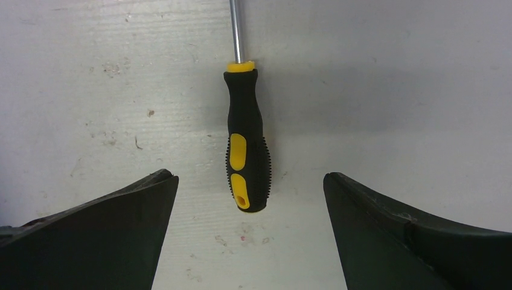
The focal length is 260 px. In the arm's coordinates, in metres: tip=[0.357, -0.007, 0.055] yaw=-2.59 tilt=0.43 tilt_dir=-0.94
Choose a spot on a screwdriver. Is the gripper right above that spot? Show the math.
Screwdriver: pixel (247, 156)
Where the gripper would land: (250, 161)
Offset right in the picture ≈ -0.002 m
Offset up in the picture ≈ 0.003 m
Picture right, in the arm's axes = (cos(yaw), sin(yaw)) = (cos(-2.59), sin(-2.59)) = (-0.852, -0.524)
Picture up, in the arm's axes = (-sin(yaw), cos(yaw)) = (0.524, -0.852)
Move = offset right × picture right + offset up × picture up = -0.002 × (-0.852, -0.524) + 0.003 × (0.524, -0.852) = (0.003, -0.002) m
Target = tip + move = (0.357, -0.007) + (0.003, -0.002) = (0.360, -0.009) m
Distance to move = √(0.003² + (-0.002)²) = 0.004 m
Lined up (within 0.02 m)? 0.004 < 0.02, so yes
